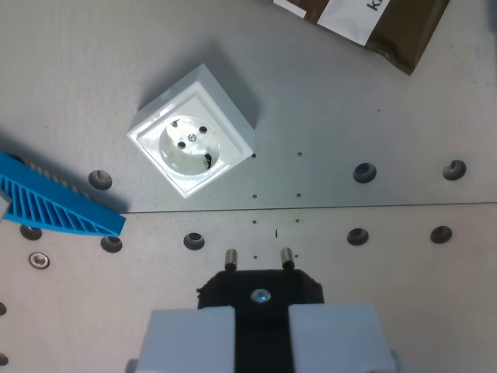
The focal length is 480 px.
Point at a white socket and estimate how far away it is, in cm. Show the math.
Location: (192, 132)
Opposite edges: (154, 163), (234, 103)
Span in pixels = √((234 - 154)² + (163 - 103)²) = 100 px
Real span ≈ 7.0 cm
Depth = focal length · real span / span in pixels = 480 · 7.0 / 100 = 33.6 cm
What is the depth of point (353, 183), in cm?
38.2
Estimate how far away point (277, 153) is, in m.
0.37
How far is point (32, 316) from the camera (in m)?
0.44
